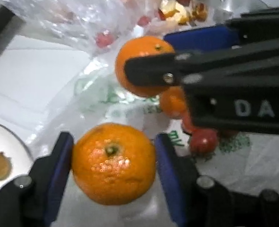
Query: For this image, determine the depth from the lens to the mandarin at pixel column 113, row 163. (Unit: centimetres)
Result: It's roughly 10.1 cm from the lens.
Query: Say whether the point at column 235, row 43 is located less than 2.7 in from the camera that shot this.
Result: No.
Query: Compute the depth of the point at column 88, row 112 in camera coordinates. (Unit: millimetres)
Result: I'd say 230 mm.
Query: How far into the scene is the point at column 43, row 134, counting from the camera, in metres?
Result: It's about 0.206 m away.
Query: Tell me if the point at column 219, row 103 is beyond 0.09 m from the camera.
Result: No.
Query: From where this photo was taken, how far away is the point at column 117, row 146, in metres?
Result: I'd say 0.104 m.
